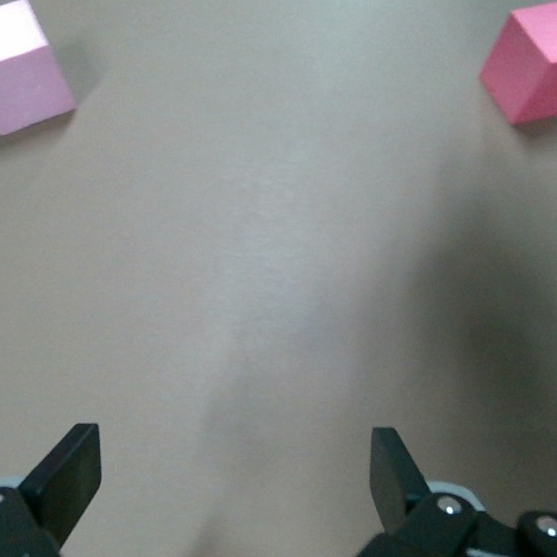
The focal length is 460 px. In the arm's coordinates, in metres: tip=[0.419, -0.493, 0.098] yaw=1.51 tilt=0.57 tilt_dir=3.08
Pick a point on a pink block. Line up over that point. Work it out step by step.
Pink block: at (554, 51)
Going straight down, the gripper lands at: (249, 473)
Gap right in the picture ~ 0.215 m
Gap up in the picture ~ 0.263 m
Picture right, in the arm's axes = (cos(yaw), sin(yaw)) = (cos(1.51), sin(1.51)) = (0.061, 0.998)
Picture up, in the arm's axes = (-sin(yaw), cos(yaw)) = (-0.998, 0.061)
Move = gap right * picture right + gap up * picture up = 0.215 * (0.061, 0.998) + 0.263 * (-0.998, 0.061) = (-0.249, 0.231) m
Target = tip + move = (0.419, -0.493) + (-0.249, 0.231) = (0.170, -0.262) m
Length of the move = sqrt((-0.249)**2 + 0.231**2) = 0.340 m
Lined up before moving (within 0.02 m)? 0.340 >= 0.02, so no
